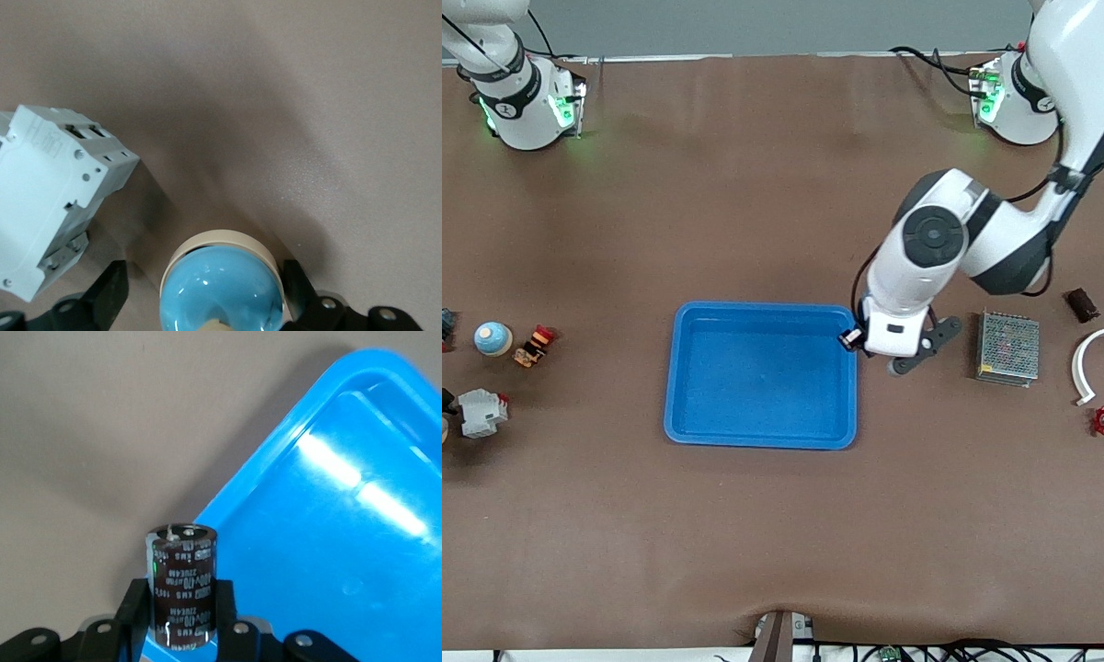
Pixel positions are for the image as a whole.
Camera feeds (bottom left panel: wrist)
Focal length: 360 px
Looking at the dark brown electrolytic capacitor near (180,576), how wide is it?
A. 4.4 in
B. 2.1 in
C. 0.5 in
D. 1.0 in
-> D. 1.0 in
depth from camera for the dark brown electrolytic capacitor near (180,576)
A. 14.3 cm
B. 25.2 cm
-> A. 14.3 cm
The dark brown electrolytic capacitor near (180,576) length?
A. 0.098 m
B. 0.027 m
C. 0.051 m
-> C. 0.051 m
